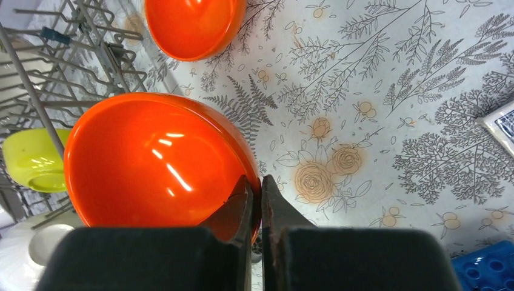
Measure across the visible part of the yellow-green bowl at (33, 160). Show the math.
True size ≈ 8.6 cm
Opposite edges: (27, 129), (39, 191)
Size in pixels = √((39 − 27)² + (191 − 129)²) = 63 px
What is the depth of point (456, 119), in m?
0.205
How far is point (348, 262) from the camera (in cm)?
3.1
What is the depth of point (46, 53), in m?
0.396
